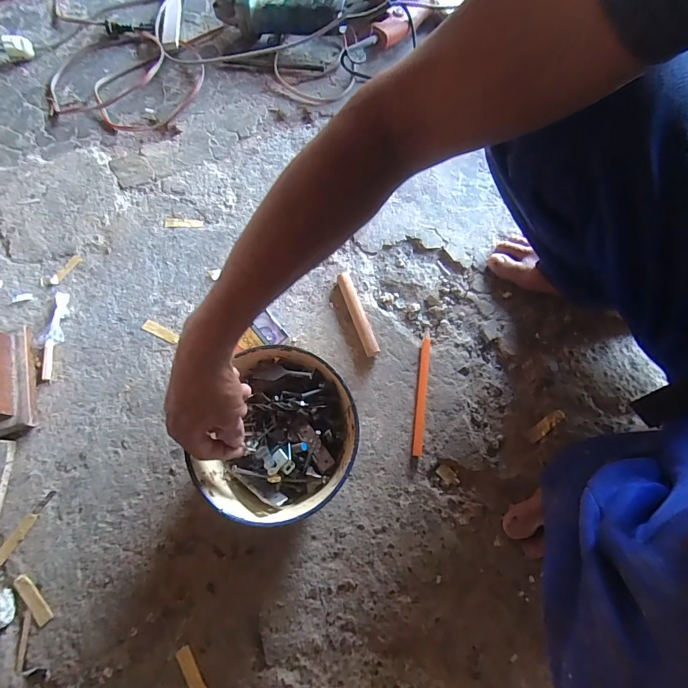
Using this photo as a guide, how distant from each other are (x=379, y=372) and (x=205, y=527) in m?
0.29

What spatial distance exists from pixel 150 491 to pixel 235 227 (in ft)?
1.28

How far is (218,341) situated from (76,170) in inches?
21.39

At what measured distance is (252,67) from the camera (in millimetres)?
692

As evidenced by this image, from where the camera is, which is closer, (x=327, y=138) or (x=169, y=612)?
(x=327, y=138)

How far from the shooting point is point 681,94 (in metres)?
0.23

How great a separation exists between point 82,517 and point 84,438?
92 mm

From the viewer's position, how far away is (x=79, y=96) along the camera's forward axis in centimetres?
65.6

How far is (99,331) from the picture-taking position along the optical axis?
528 millimetres

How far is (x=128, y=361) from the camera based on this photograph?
516 millimetres

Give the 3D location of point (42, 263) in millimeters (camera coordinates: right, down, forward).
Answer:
(-463, -125, 560)

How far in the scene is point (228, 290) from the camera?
29.1cm

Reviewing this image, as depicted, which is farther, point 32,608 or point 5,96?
point 5,96

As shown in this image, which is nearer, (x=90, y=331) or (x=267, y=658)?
(x=267, y=658)

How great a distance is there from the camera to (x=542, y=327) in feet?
1.82

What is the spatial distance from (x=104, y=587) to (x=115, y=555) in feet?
0.10

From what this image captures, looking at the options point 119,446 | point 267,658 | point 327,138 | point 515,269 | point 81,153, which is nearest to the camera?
point 327,138

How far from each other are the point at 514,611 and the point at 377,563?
15.7cm

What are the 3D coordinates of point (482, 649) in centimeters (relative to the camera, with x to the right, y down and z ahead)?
(14.8, 32.6, 43.5)

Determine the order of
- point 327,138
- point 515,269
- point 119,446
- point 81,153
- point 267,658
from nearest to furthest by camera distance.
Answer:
1. point 327,138
2. point 267,658
3. point 119,446
4. point 515,269
5. point 81,153

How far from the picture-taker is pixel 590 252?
0.35m

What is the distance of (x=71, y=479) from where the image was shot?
470mm

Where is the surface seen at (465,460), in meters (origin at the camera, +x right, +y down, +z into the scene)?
(0.151, 0.143, 0.492)
